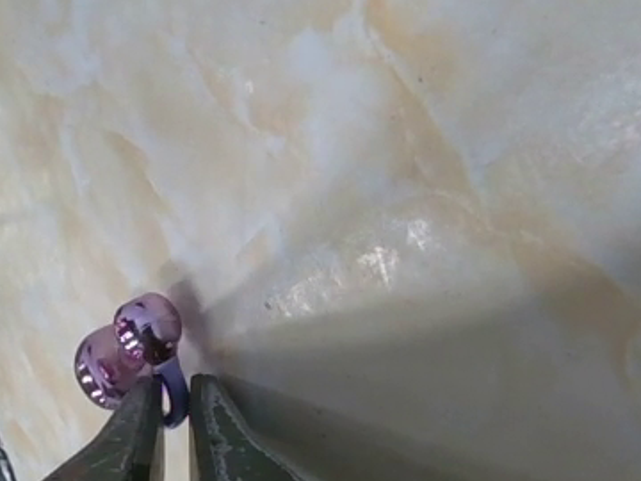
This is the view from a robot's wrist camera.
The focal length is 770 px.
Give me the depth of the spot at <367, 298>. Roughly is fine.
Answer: 11 cm
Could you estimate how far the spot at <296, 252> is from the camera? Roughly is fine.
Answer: 12 cm
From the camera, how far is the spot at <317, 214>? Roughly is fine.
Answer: 11 cm
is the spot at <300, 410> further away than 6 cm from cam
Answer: yes
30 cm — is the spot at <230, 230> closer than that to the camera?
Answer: yes
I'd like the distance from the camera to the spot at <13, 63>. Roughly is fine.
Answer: 17 cm
